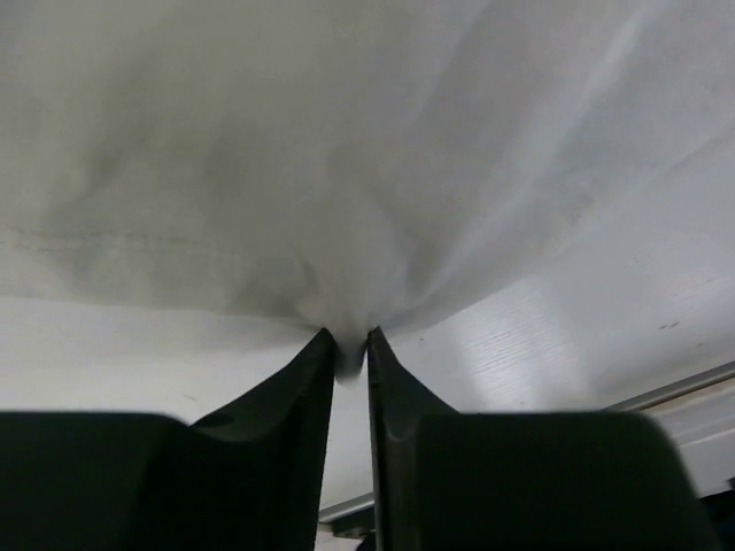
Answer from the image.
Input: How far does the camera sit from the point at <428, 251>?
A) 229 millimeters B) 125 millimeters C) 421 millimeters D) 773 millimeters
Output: B) 125 millimeters
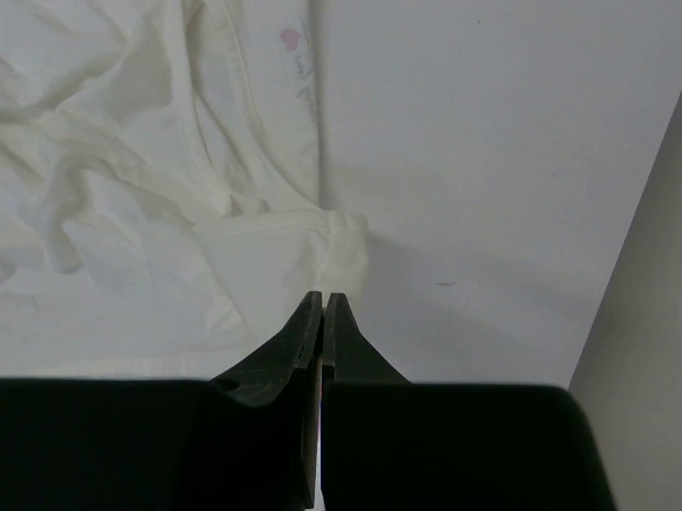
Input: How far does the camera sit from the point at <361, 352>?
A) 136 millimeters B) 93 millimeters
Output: B) 93 millimeters
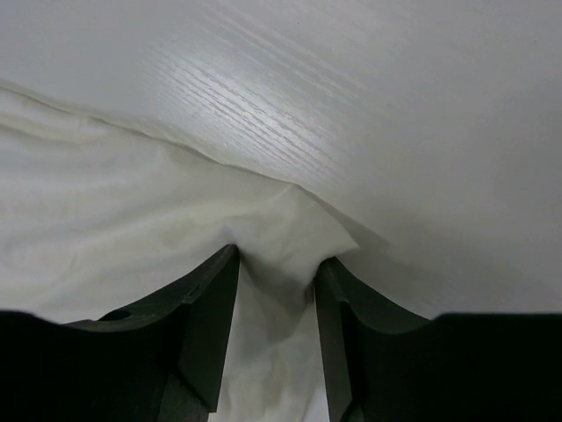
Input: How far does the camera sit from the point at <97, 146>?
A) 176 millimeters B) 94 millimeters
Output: A) 176 millimeters
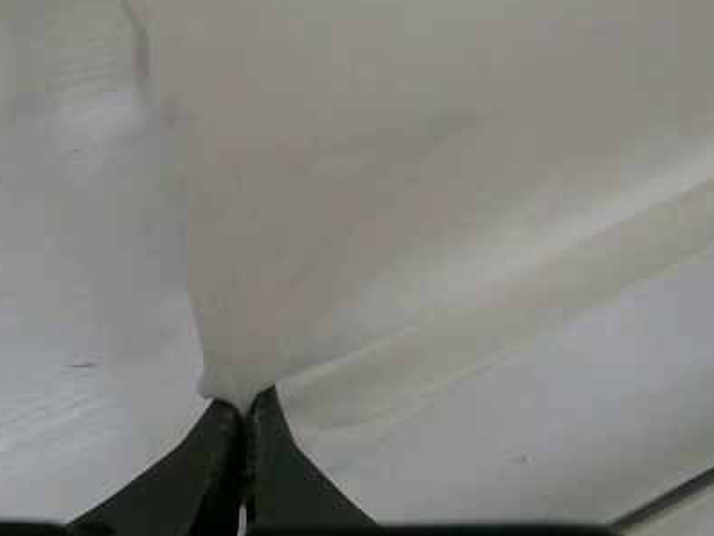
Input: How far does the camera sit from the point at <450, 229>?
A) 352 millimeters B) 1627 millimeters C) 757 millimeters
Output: A) 352 millimeters
